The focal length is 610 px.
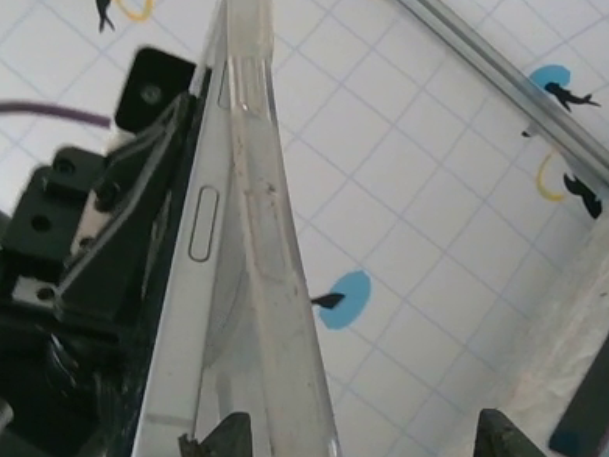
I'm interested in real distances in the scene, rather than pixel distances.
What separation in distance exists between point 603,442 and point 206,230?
0.473 metres

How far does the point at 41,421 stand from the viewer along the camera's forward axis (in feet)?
1.000

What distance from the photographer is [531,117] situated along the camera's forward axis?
0.825 metres

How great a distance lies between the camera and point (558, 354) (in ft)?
2.097

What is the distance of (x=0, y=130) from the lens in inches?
29.05

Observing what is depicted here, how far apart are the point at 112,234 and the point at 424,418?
677mm

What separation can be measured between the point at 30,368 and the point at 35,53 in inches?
21.70

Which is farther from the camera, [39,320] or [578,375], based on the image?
[578,375]

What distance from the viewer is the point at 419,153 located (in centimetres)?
81.4

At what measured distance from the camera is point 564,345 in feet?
2.096

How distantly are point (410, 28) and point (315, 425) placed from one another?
0.796m

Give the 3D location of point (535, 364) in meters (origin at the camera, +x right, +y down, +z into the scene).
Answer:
(0.259, 0.153, 0.668)

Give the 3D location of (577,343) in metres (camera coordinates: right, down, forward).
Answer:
(0.287, 0.121, 0.621)

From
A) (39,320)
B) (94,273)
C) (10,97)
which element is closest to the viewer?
(94,273)

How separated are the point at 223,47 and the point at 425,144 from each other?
699mm

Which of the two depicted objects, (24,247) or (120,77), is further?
(120,77)

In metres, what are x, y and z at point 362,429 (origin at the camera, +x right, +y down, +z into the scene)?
(0.074, 0.255, 0.773)

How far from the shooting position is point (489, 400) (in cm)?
70.1

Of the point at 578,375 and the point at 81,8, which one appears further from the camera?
the point at 81,8

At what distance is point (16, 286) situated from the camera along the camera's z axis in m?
0.223

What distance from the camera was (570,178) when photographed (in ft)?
2.771

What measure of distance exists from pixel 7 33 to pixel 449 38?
0.551 m

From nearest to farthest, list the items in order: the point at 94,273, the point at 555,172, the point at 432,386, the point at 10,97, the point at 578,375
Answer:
the point at 94,273
the point at 578,375
the point at 10,97
the point at 432,386
the point at 555,172
